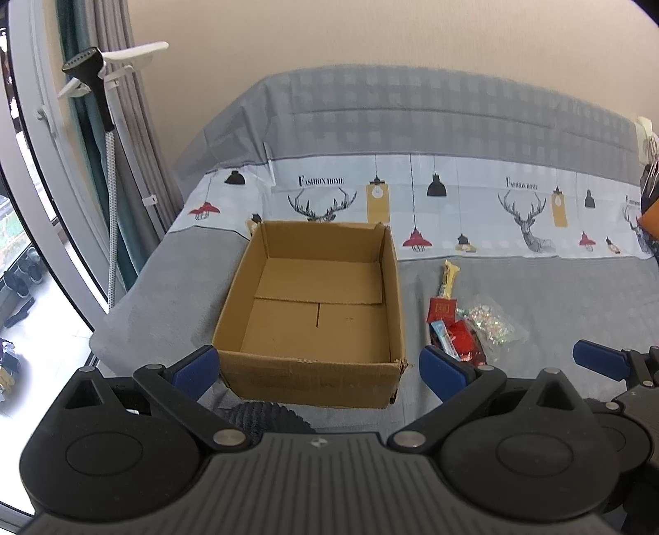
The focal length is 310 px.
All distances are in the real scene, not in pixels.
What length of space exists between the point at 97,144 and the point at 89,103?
0.444 feet

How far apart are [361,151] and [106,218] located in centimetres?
85.8

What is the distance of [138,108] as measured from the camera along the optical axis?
0.822 metres

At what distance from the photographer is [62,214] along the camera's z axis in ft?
2.639

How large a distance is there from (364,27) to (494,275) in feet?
2.613

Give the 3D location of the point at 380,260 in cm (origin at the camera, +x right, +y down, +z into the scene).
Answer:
(13.1, -3.3, 68.9)

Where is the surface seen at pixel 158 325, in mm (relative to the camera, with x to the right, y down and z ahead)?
(-248, 77, 415)

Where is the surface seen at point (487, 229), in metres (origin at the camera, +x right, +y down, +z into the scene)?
(0.466, -0.129, 0.775)

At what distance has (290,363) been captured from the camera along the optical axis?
0.415m

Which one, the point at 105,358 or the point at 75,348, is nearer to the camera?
the point at 105,358

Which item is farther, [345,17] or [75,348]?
[75,348]

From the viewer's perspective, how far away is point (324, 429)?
1.509ft

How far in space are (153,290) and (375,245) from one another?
0.460 metres

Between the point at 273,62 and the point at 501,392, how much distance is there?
3.336 feet

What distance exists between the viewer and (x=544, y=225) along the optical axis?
0.759 meters

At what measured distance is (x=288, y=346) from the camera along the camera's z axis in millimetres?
551

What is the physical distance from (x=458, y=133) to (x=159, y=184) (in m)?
1.014

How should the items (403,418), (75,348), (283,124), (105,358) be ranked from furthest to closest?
(75,348)
(283,124)
(403,418)
(105,358)

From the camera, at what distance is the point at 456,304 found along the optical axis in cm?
62.2

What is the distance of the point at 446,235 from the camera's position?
78.2 centimetres

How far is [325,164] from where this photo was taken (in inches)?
31.27

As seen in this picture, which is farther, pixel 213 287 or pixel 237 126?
pixel 237 126

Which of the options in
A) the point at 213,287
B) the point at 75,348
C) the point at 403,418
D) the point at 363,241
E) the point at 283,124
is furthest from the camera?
the point at 75,348
